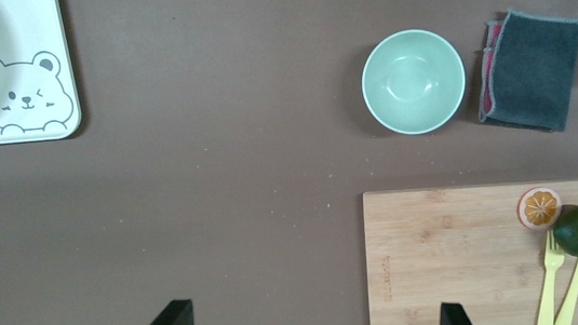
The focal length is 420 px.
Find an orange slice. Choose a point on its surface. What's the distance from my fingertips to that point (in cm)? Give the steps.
Where the fingertips would meet: at (320, 312), depth ≈ 16.4 cm
Orange slice: at (541, 204), depth ≈ 55.1 cm
Ahead = object depth - fingertip depth = 55.1 - 16.4 = 38.7 cm
Right of the fingertips ≈ 26.7 cm
Down from the fingertips ≈ -0.2 cm
Total distance = √(ahead² + right² + down²) = √(38.7² + 26.7² + (-0.2)²) = 47.0 cm
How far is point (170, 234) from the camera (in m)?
0.577
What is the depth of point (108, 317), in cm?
59.9
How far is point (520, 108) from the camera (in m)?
0.516
